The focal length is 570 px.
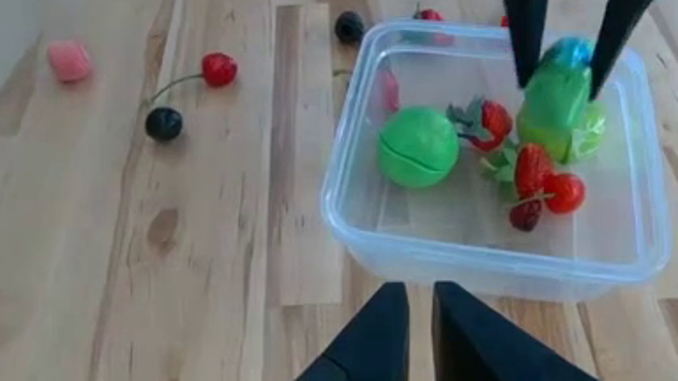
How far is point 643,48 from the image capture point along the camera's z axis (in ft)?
1.569

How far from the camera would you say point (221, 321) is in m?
0.324

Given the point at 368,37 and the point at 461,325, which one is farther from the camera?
the point at 368,37

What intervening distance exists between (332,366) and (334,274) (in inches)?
10.60

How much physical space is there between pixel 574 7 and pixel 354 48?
214mm

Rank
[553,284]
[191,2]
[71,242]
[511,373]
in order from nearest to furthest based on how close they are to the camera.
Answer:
[511,373] → [553,284] → [71,242] → [191,2]

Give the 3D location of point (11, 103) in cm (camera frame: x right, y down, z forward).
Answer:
(-24.4, -6.5, 43.8)

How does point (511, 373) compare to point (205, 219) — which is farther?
point (205, 219)

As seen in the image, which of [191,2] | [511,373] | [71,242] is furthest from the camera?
[191,2]

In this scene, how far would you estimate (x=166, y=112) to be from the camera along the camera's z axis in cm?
40.5

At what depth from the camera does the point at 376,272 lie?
0.337m

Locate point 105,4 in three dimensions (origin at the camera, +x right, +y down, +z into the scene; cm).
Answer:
(-20.3, -16.1, 51.1)

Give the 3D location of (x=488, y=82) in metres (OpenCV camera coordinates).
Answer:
(0.108, -0.078, 0.413)

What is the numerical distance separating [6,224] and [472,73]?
32.6cm

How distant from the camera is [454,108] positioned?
40.3 centimetres

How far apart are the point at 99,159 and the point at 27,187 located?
49mm

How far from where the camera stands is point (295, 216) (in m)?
0.364

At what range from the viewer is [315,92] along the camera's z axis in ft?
1.423

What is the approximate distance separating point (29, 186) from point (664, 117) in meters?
0.456

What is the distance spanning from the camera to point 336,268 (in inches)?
13.43

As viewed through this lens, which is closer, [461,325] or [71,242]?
[461,325]

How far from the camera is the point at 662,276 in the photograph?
13.12 inches

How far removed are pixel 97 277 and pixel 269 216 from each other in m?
0.108
